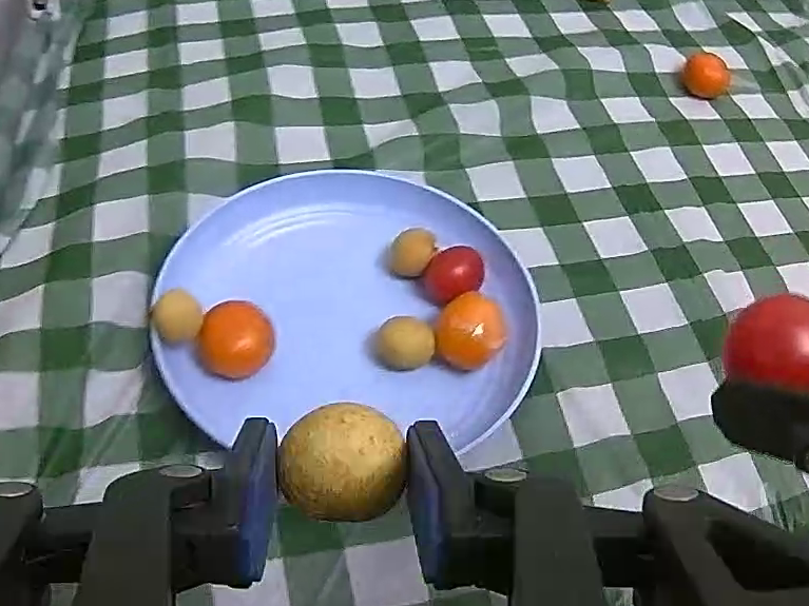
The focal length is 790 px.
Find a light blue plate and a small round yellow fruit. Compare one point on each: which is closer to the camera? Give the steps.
Light blue plate: at (300, 246), depth ≈ 44.5 cm
Small round yellow fruit: at (341, 455), depth ≈ 14.1 cm
Compare the depths: 14.1 < 44.5
Answer: small round yellow fruit
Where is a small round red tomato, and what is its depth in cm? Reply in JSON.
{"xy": [779, 341], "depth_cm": 17.6}
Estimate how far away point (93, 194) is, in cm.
46.6
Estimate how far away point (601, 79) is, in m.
0.57
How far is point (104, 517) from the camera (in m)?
0.09
